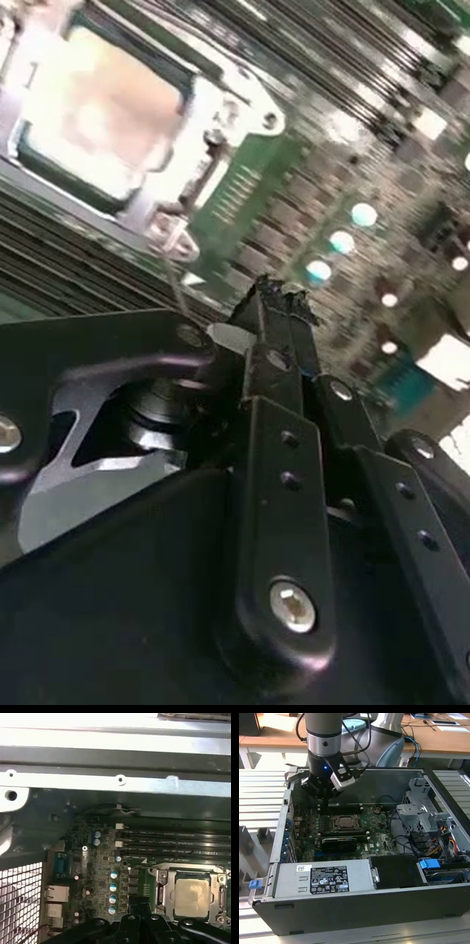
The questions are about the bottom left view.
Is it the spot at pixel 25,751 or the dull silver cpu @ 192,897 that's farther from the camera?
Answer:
the dull silver cpu @ 192,897
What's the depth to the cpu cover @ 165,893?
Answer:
21.8 cm
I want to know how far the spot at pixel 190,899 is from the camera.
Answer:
21.3 cm
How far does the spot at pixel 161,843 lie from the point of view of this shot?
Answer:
22.7 cm
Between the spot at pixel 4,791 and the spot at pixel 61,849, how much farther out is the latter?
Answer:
12.0 cm
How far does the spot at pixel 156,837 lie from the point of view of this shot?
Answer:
22.8 cm
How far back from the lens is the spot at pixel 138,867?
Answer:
22.8 cm
